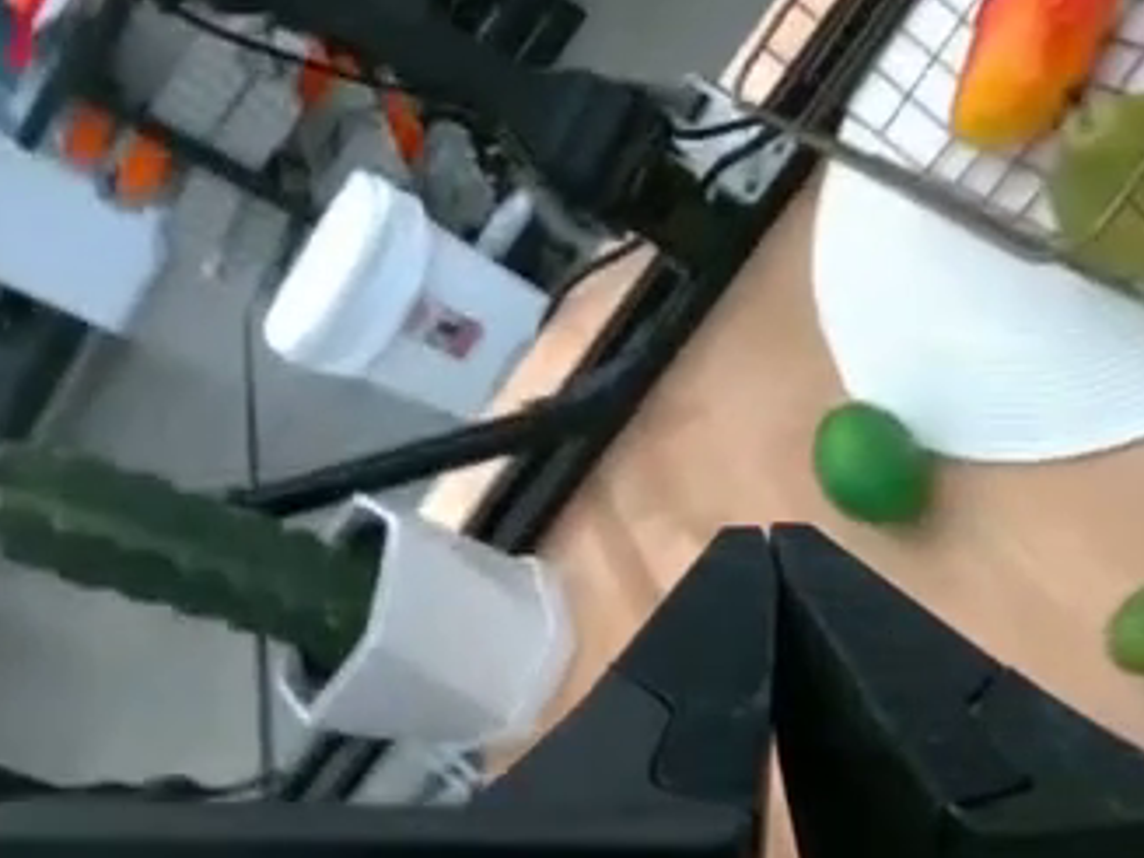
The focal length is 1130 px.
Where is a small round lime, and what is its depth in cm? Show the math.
Pixel: (869, 460)
Edges: (816, 464), (932, 464)
Size in the image = 932 - 816 = 116 px
Actual size ≈ 5.3 cm
Depth = focal length * actual size / size in the image = 1130 * 5.3 / 116 = 51.6 cm
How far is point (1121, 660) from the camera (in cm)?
40.0
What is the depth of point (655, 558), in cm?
68.6
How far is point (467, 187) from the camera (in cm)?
305.5
